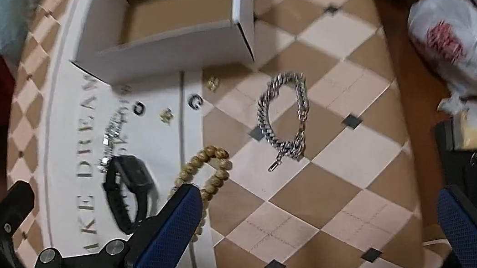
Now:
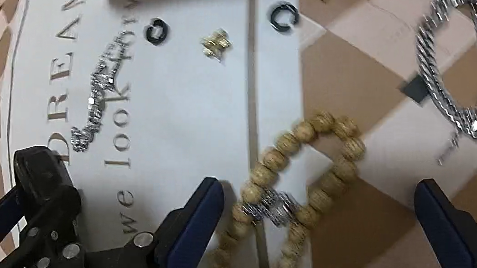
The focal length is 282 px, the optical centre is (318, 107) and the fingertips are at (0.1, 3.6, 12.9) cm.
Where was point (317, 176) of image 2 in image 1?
[209, 177]
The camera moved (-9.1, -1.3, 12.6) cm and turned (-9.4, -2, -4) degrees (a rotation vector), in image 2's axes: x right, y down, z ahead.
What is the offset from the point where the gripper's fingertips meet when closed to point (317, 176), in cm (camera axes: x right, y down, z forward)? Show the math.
In image 1: (209, 177)
Lens distortion: too large to triangulate
Estimated depth ≈ 12.0 cm
Right of the camera = (x - centre x) * depth / focal length = (317 - 318) * 12.0 / 282 = 0.0 cm
Down from the camera = (y - centre y) * depth / focal length = (176 - 107) * 12.0 / 282 = 2.9 cm
Offset = (right, down, depth) - fingertips = (0.0, 2.9, 12.0) - (0.1, 3.6, 12.9) = (-0.1, -0.7, -0.9) cm
Between the fingers? yes
